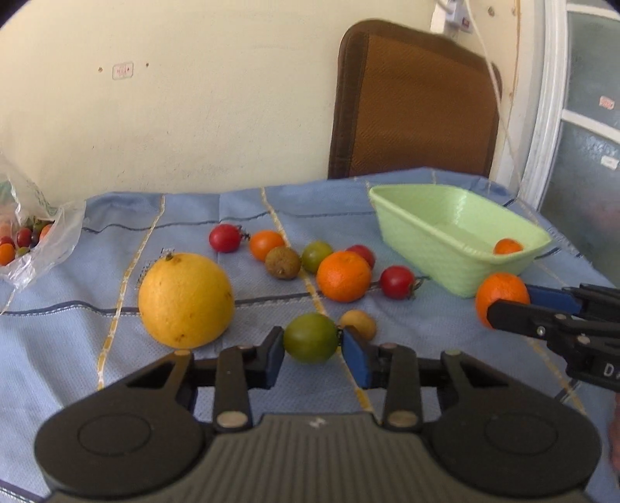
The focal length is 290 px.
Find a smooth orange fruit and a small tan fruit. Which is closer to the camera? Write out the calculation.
Smooth orange fruit: at (343, 274), depth ≈ 21.4 cm
Small tan fruit: at (358, 315), depth ≈ 18.7 cm
Compare the depths: 18.7 < 21.4
Closer: small tan fruit
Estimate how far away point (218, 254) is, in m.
0.272
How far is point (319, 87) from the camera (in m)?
0.384
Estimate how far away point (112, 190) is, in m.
0.368
